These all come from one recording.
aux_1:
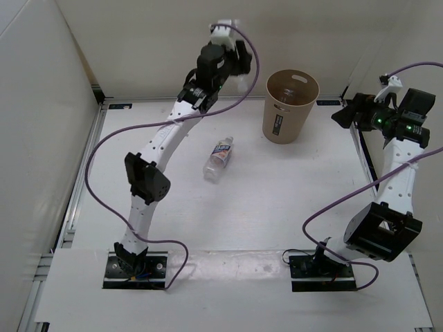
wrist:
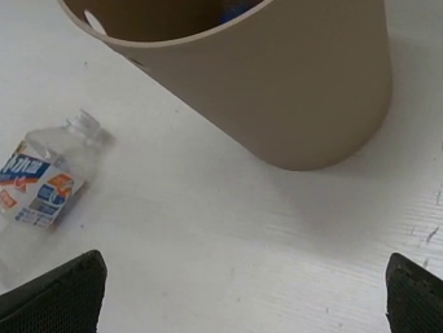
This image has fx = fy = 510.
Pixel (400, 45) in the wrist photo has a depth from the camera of 47 cm.
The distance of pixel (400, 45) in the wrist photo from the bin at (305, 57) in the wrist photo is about 22 cm.
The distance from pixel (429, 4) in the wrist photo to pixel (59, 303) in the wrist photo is 46 cm.
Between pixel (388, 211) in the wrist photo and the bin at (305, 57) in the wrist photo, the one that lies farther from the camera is pixel (388, 211) in the wrist photo.
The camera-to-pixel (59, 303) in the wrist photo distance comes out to 12 cm.
